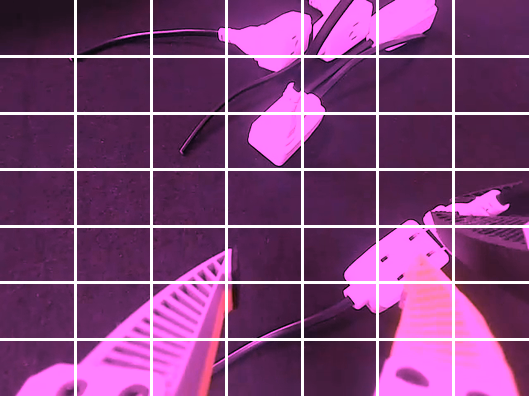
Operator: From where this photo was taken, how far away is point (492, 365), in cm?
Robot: ~7.5 cm
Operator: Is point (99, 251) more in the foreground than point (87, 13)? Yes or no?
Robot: Yes
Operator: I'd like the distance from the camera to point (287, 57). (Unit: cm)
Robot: ~27.6 cm
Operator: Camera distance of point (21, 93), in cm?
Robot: ~27.6 cm
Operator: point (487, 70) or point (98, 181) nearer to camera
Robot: Point (98, 181)
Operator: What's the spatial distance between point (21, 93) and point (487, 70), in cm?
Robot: ~35.0 cm
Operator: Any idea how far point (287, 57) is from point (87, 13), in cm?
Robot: ~17.8 cm
